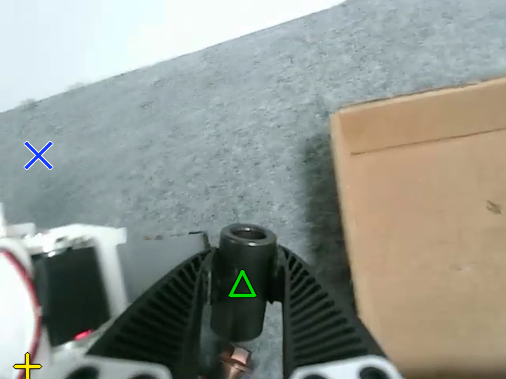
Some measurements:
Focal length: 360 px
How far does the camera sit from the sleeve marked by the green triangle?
118 millimeters
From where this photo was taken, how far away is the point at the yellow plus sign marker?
111 millimeters
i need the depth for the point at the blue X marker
342 millimeters
